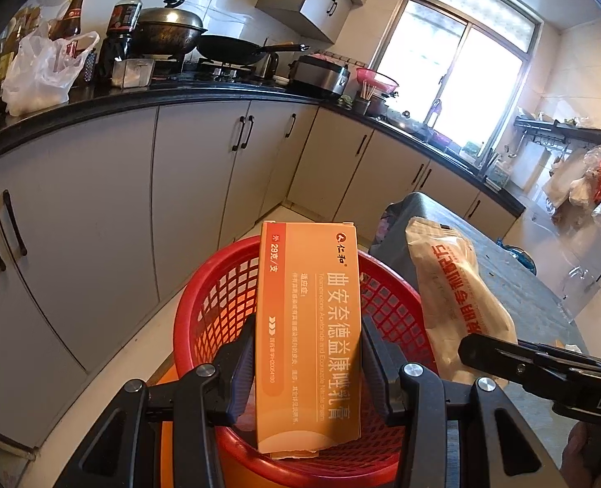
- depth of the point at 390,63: 1535 millimetres
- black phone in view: false
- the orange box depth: 98 millimetres
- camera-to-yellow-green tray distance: can't see any yellow-green tray
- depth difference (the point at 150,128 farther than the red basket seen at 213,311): 261 millimetres
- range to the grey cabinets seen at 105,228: 442 millimetres
